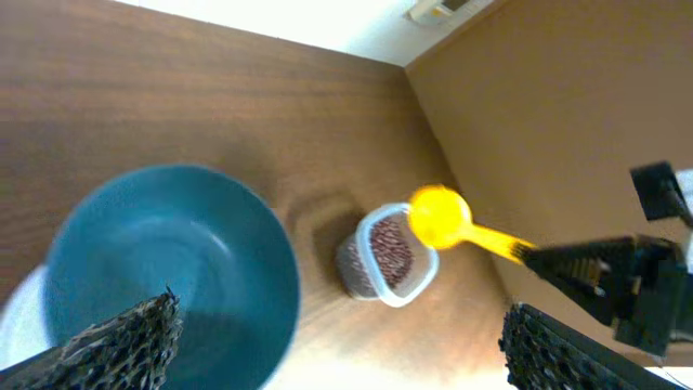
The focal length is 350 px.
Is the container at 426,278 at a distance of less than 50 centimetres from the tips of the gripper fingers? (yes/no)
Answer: Yes.
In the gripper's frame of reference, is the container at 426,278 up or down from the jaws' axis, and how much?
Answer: Down by 25.1 centimetres.
